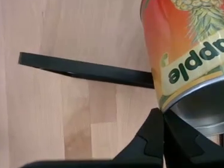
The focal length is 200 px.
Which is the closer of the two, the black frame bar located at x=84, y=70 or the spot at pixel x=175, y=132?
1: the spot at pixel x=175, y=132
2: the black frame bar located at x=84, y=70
1
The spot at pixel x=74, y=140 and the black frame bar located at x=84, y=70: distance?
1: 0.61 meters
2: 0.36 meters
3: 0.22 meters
3
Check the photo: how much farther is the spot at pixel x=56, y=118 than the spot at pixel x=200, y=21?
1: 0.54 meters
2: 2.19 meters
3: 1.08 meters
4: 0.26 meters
4
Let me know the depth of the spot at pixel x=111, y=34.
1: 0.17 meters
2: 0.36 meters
2
